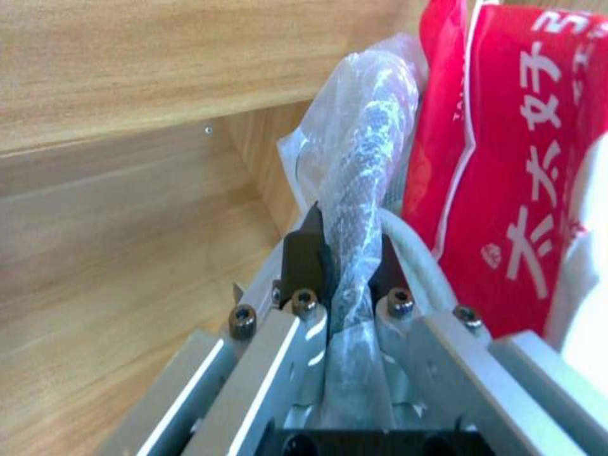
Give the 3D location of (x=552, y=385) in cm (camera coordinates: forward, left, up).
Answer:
(6.9, -5.6, -2.6)

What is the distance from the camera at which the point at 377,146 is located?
4.97 inches

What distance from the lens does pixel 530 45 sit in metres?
0.135

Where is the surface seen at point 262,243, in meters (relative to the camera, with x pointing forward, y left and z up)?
(0.448, 0.058, -0.015)

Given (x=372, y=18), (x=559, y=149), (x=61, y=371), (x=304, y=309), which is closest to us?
(x=304, y=309)

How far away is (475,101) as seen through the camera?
0.156m

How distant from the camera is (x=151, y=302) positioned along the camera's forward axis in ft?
1.176

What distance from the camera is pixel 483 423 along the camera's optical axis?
2.56 inches

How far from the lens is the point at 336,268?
0.112 metres

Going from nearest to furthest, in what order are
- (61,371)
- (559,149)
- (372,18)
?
1. (559,149)
2. (372,18)
3. (61,371)

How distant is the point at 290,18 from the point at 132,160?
1.178 ft

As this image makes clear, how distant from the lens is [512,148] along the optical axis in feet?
0.481

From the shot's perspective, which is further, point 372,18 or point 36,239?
point 36,239

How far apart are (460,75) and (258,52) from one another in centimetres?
11.0

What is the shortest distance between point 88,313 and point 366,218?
344 millimetres

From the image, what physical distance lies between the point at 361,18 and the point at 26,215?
1.349ft

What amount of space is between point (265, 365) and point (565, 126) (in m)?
0.145

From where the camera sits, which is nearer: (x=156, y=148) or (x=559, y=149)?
(x=559, y=149)

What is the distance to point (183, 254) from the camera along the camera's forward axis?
1.311 ft

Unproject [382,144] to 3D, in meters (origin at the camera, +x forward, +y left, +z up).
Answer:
(0.127, -0.033, 0.027)

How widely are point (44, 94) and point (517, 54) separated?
0.213 m

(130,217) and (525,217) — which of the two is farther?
(130,217)

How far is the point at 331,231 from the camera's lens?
0.120 metres
